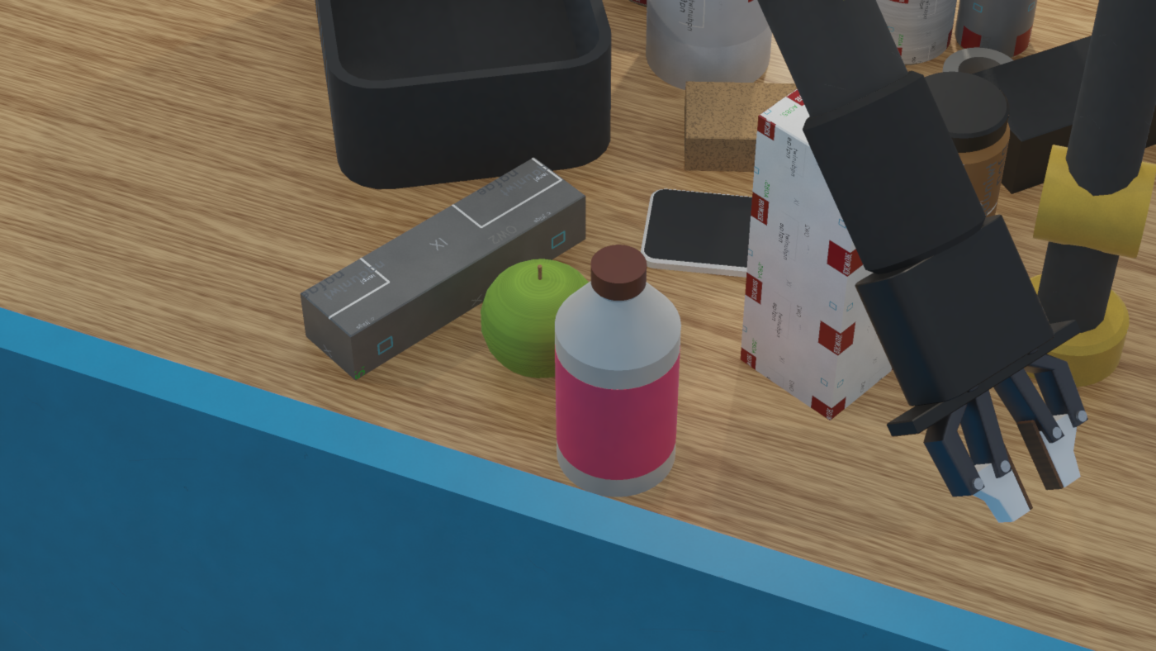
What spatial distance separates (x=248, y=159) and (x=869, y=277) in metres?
0.692

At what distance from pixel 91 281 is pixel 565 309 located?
13.78 inches

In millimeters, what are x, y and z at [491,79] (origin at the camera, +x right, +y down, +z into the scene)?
(-55, -156, 1363)

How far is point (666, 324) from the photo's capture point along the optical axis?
1.163 meters

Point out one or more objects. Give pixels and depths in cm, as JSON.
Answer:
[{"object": "bottle", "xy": [617, 378], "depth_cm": 115.7}]

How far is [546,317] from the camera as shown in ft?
4.089

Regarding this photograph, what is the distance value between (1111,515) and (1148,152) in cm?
32.4

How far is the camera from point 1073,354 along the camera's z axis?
1.262 m

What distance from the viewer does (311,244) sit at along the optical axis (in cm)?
137.7

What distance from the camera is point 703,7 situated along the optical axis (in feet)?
4.694

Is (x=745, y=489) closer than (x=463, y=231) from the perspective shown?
Yes

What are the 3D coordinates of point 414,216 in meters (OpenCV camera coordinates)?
(-0.106, -0.071, 1.395)

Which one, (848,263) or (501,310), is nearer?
(848,263)

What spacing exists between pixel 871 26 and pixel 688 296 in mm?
539

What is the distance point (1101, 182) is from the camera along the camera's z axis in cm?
119.1

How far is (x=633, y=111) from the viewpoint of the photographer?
4.820 feet

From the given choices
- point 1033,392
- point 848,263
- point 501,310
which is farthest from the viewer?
point 501,310

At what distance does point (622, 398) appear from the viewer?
3.833ft
